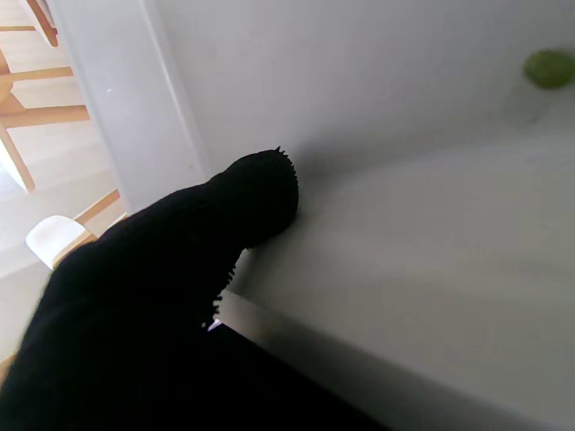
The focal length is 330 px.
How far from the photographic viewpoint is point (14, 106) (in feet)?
1.07

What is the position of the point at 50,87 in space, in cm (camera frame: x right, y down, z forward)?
(-26.1, -14.1, 35.5)

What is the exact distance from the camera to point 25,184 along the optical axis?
0.31 m

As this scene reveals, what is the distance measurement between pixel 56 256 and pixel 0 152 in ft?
0.37

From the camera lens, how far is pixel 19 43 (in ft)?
1.15

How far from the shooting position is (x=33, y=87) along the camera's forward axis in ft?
1.13

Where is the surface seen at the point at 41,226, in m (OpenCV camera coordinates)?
(-0.240, 0.011, 0.313)

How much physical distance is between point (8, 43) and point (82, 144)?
12.8 cm

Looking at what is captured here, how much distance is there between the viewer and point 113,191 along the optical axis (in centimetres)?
36.6

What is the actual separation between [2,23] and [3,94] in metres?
0.09

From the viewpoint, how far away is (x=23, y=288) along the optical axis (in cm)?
28.9

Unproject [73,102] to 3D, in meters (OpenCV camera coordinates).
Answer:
(-0.243, -0.129, 0.368)

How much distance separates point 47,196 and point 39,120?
84 millimetres

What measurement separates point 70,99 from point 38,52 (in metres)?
0.06

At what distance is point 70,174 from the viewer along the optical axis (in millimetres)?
343

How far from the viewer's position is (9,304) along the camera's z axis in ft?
0.92

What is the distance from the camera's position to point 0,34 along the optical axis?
340mm

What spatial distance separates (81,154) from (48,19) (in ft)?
0.56
